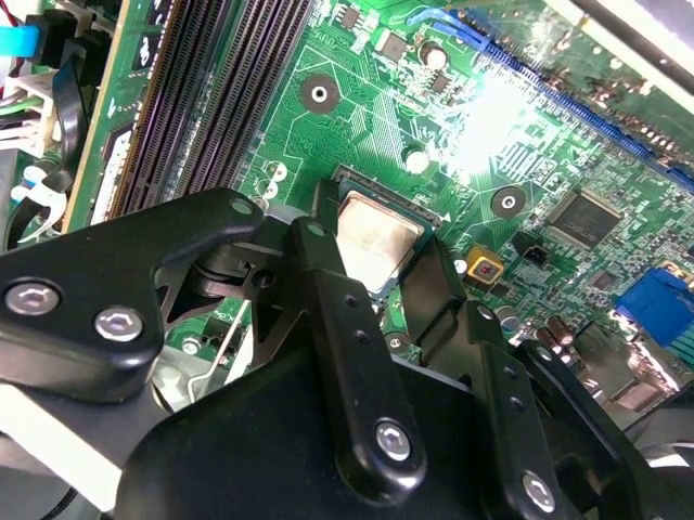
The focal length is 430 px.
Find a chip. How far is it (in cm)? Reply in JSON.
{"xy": [581, 217], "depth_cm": 15.3}
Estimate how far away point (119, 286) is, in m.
0.07
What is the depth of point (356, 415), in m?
0.06
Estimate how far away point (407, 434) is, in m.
0.07
